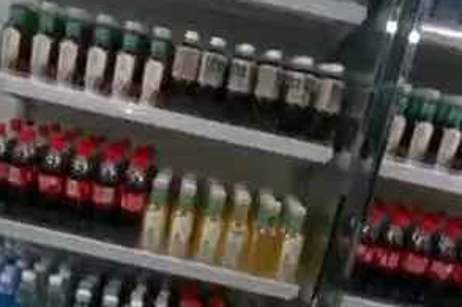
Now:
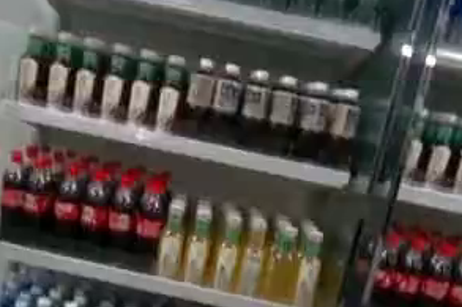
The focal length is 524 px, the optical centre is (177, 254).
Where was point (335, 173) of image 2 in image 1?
[318, 149]
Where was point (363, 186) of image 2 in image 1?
[345, 162]
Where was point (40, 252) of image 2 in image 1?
[24, 225]
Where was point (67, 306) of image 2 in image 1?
[51, 279]
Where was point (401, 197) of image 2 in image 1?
[382, 173]
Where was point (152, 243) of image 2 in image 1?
[136, 217]
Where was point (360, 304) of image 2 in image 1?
[341, 279]
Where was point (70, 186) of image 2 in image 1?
[53, 159]
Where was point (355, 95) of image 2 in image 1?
[340, 70]
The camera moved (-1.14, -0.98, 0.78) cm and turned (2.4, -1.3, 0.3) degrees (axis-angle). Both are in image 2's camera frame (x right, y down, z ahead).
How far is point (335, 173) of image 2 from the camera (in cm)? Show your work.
Same point in image 1: (318, 149)
Lens distortion: small
With the camera's turn undone = (318, 149) rotated by (-2.4, 1.3, -0.3) degrees = (329, 170)
Shift in x = 329 − 335 = -6 px, too small to triangulate
Estimated depth ≈ 130.2 cm
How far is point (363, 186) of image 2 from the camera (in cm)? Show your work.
Same point in image 1: (345, 162)
Lens distortion: small
With the camera's turn undone = (345, 162) rotated by (-2.4, 1.3, -0.3) degrees = (357, 183)
Shift in x = 357 − 363 = -6 px, too small to triangulate
Estimated depth ≈ 121.0 cm
